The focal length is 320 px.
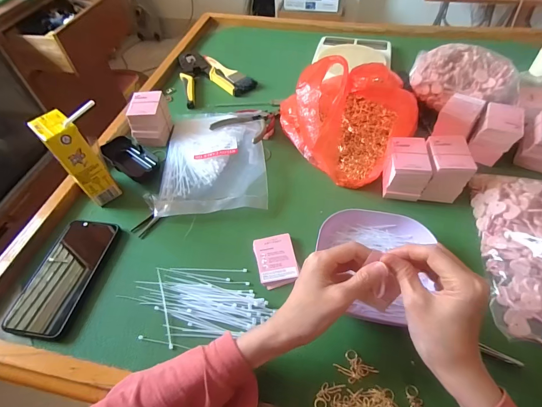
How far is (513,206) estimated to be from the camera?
15.41 inches

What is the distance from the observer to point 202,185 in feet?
1.614

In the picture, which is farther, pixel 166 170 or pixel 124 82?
pixel 124 82

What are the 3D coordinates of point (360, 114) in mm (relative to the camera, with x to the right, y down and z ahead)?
(158, -157, 563)

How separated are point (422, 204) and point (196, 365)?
366mm

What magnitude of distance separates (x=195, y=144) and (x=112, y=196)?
0.150 m

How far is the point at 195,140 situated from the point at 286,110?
16.5 cm

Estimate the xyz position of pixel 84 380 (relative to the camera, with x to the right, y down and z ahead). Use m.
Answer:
(-0.186, 0.177, 0.320)

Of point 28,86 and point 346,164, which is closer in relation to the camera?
point 346,164

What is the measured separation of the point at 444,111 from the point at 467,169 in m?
0.122

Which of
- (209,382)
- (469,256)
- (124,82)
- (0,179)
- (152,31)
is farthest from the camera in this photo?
(152,31)

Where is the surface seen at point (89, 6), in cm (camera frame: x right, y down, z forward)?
(-62.7, -68.2, 112.7)

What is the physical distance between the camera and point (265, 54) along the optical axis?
0.782 m

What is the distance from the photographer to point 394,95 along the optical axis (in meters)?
0.376

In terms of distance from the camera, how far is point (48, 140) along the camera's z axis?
1.275ft

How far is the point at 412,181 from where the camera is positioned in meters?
0.427

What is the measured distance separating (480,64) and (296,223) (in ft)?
1.291

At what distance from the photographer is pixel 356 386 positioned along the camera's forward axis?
31.6 centimetres

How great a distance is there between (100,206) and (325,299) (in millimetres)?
374

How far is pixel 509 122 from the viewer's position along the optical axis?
0.456m

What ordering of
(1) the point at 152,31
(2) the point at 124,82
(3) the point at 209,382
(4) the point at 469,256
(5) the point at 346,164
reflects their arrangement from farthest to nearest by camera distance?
(1) the point at 152,31 > (2) the point at 124,82 > (5) the point at 346,164 > (4) the point at 469,256 > (3) the point at 209,382

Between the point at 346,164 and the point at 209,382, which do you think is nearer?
the point at 209,382

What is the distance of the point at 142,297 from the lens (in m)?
0.388
